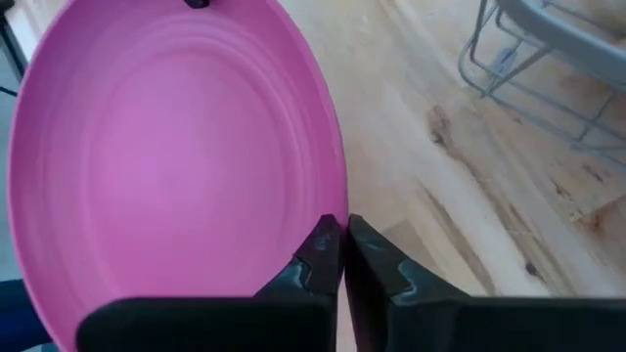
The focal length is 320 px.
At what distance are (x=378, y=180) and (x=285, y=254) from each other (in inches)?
4.92

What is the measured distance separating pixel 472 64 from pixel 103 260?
26.1 centimetres

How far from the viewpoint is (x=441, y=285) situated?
0.201 ft

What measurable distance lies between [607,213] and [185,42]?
0.879 ft

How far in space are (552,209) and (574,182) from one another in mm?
23

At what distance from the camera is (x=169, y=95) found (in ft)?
0.491

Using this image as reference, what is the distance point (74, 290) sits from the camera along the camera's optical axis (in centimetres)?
16.1

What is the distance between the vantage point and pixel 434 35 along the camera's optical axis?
0.231 m

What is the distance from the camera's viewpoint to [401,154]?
23.2 centimetres

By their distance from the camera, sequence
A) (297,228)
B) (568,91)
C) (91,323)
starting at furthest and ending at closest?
(568,91) → (297,228) → (91,323)

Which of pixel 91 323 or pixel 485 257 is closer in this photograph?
pixel 91 323

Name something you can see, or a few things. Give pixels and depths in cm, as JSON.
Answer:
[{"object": "magenta plate", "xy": [176, 167], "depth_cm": 15.0}]

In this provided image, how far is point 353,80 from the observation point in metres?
0.242

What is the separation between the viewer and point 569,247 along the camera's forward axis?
8.12 inches

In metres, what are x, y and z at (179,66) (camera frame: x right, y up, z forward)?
(-0.062, 0.051, 0.146)

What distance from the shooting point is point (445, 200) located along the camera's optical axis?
224mm

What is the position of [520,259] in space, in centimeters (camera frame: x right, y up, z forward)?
(14.0, -5.7, 21.2)

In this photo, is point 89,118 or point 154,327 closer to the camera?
point 154,327
